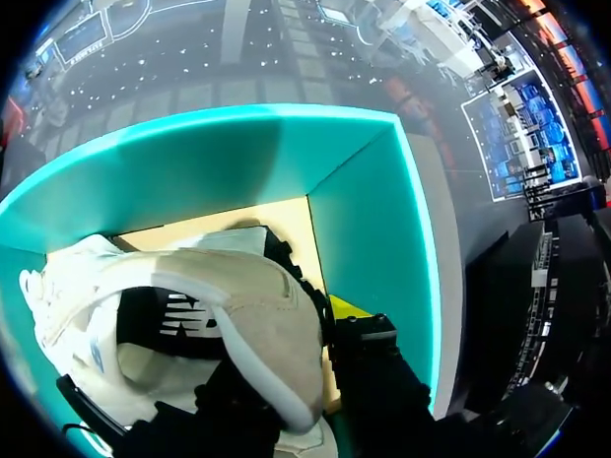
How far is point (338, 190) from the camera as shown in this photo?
0.149m

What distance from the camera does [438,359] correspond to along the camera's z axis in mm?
83

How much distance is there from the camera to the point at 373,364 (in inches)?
2.47

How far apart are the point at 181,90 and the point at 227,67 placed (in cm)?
6.8

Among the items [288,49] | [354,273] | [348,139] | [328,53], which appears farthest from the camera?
[328,53]

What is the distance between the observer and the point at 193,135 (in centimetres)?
6.1

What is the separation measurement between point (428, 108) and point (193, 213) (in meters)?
0.453

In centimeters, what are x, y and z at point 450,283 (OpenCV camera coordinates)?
(25.4, 9.8, 29.5)

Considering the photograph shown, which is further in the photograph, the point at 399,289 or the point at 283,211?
the point at 283,211

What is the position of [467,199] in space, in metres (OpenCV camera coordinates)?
(0.341, -0.060, 0.341)

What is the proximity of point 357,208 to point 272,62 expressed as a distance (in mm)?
250

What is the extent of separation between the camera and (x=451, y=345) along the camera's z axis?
0.291m

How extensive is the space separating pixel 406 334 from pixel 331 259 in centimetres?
9.5

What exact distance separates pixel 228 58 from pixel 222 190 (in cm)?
22.7

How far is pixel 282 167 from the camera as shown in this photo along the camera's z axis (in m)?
0.118

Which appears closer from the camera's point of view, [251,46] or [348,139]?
[348,139]

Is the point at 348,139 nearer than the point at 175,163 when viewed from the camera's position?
No

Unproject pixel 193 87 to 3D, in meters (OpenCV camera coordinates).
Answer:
(-0.139, -0.171, 0.185)

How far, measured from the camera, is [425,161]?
11.67 inches

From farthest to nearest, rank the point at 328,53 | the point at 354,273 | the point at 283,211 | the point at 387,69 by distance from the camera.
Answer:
1. the point at 387,69
2. the point at 328,53
3. the point at 283,211
4. the point at 354,273

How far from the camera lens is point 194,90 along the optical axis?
186 mm

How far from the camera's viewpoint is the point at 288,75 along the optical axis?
0.747 feet

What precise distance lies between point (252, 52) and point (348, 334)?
33.8cm
